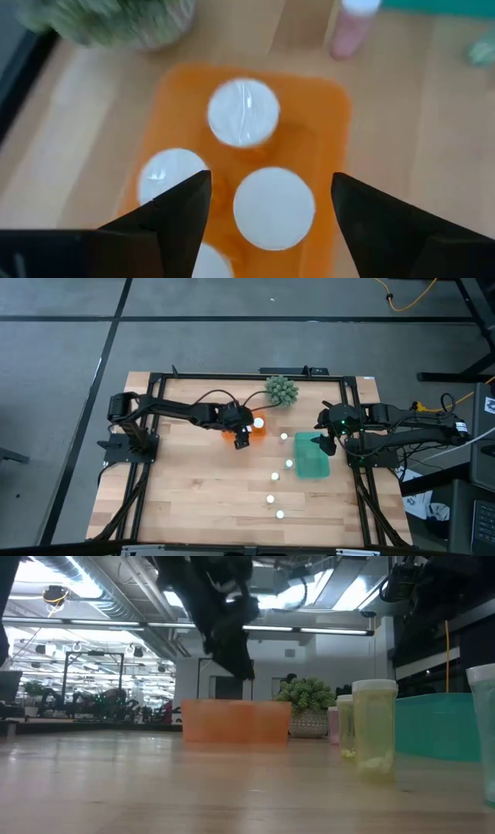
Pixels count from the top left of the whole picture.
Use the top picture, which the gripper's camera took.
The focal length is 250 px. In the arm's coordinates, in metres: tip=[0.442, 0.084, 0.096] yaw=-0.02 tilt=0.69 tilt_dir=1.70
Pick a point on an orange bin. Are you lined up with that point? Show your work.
Orange bin: at (325, 116)
Spot straight below the gripper: (275, 194)
Offset right in the picture ~ 0.038 m
Offset up in the picture ~ 0.062 m
Picture right, in the arm's axes = (cos(yaw), sin(yaw)) = (cos(-0.02), sin(-0.02)) = (1.000, -0.020)
Picture up, in the arm's axes = (-sin(yaw), cos(yaw)) = (0.020, 1.000)
Move = offset right * picture right + offset up * picture up = 0.038 * (1.000, -0.020) + 0.062 * (0.020, 1.000) = (0.039, 0.061) m
New position = tip + move = (0.442, 0.084) + (0.039, 0.061) = (0.481, 0.145) m
Distance to move = sqrt(0.039**2 + 0.061**2) = 0.072 m
Lined up (within 0.02 m)? 0.072 >= 0.02, so no
